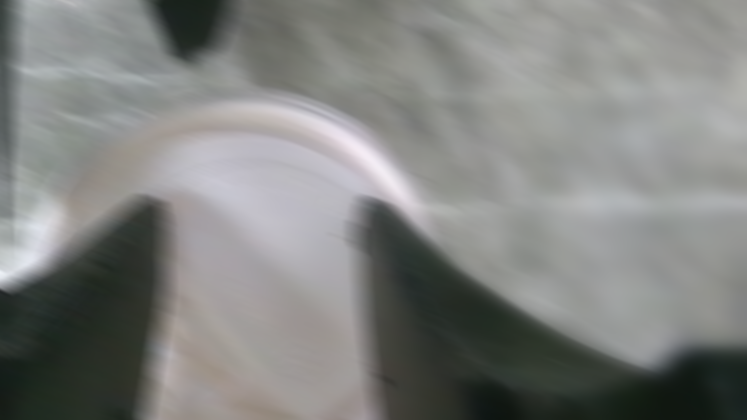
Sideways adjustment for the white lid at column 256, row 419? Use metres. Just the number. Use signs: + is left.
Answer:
0.001
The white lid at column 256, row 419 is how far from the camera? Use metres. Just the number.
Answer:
0.155
